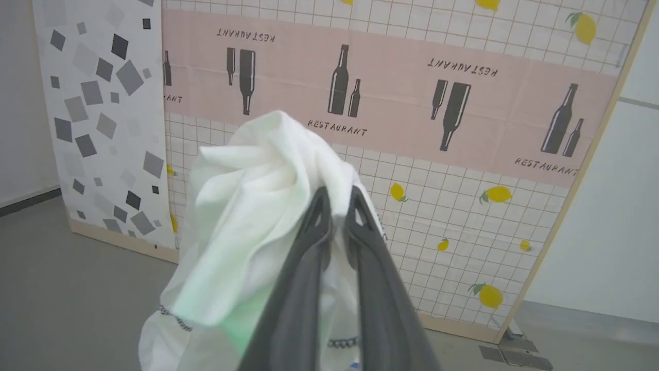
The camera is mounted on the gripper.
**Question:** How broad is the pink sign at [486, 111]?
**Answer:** 0.292 m

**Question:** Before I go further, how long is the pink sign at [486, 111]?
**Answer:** 1.216 m

